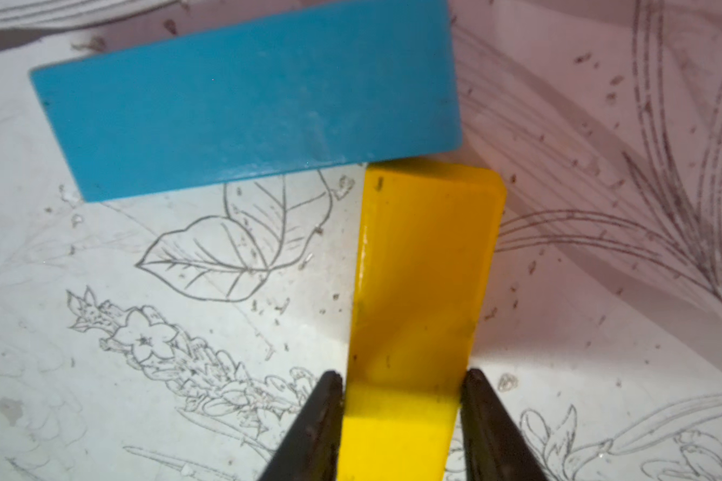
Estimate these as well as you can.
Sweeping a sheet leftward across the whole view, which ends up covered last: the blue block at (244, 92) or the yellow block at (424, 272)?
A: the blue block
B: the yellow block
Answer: A
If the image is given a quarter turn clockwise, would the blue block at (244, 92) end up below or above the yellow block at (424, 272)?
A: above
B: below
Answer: A
